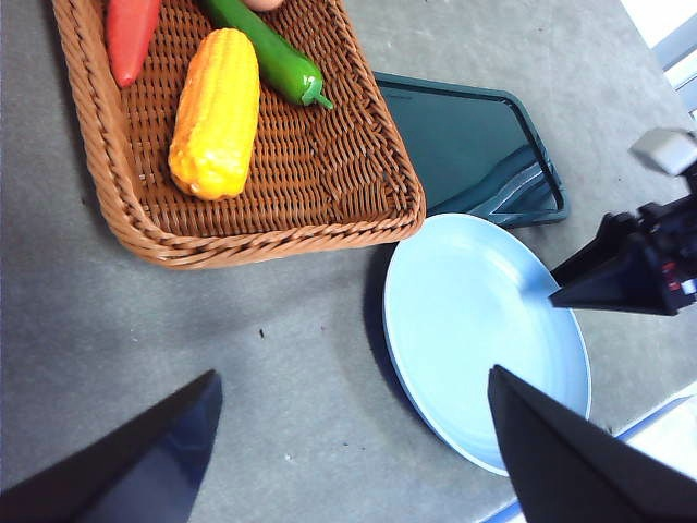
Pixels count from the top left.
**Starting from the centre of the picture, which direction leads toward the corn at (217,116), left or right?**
left

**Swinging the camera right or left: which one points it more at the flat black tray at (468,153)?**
right

